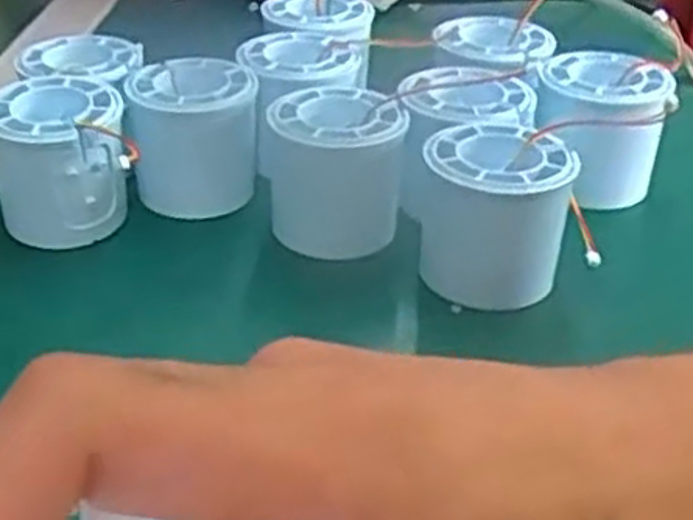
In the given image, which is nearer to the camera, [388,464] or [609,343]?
[388,464]

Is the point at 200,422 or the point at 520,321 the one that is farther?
the point at 520,321

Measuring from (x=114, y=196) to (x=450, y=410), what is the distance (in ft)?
0.918

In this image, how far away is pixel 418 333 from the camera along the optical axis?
0.378m

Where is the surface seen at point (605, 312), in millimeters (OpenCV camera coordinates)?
(98, 20, 399)

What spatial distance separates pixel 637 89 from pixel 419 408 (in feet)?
1.021

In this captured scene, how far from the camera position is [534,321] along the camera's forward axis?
38.9 centimetres

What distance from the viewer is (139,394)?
0.456 feet

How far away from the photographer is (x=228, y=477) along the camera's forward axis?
14.1cm

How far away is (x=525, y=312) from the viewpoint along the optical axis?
38.8cm

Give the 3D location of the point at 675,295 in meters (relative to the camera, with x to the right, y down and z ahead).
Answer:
(0.129, 0.014, 0.416)

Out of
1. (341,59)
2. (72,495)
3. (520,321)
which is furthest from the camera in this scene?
(341,59)

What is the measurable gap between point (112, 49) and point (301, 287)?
145 millimetres

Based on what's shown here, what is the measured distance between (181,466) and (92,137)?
0.270 m

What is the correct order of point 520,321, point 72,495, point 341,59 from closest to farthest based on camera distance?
point 72,495 < point 520,321 < point 341,59

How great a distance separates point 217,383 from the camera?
14.5 cm

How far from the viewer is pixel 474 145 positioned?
381 millimetres

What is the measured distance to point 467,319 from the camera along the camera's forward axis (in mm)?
383

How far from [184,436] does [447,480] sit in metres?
0.038

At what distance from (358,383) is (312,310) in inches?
9.39

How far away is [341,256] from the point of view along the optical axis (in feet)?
1.342

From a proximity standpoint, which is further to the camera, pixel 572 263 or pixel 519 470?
pixel 572 263

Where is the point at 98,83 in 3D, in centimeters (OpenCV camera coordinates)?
(-10.2, -7.3, 41.7)
